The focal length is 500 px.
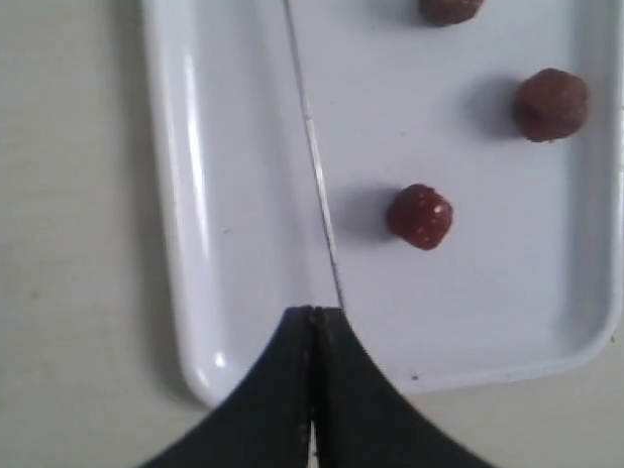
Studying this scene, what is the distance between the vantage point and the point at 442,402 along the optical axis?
238 millimetres

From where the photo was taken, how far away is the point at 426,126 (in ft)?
0.695

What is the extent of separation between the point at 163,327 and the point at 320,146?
102 mm

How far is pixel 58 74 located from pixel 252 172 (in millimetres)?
84

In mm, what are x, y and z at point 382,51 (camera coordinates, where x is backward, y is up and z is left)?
(-204, 76, -29)

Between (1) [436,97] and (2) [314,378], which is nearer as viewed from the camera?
(2) [314,378]

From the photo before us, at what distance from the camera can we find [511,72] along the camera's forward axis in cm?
21.1

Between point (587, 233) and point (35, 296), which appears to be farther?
point (587, 233)

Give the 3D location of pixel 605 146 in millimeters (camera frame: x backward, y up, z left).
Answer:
(-220, 39, -129)

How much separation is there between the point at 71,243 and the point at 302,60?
121mm

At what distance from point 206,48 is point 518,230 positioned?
0.511 feet

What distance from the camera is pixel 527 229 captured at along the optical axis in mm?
225

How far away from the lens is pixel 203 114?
200mm

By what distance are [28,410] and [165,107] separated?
14.1 cm

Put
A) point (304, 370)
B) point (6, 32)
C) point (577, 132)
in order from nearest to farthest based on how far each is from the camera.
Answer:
point (304, 370) < point (6, 32) < point (577, 132)

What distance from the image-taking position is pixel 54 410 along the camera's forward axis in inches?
8.56

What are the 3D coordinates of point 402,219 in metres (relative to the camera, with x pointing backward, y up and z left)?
(-0.199, 0.006, -0.036)

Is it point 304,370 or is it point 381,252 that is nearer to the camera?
point 304,370

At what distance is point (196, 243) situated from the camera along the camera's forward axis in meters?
0.206

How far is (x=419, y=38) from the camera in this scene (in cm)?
20.4

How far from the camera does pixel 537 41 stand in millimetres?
210

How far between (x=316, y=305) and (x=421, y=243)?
2.17 inches

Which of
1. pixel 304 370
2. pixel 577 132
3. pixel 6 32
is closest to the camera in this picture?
pixel 304 370
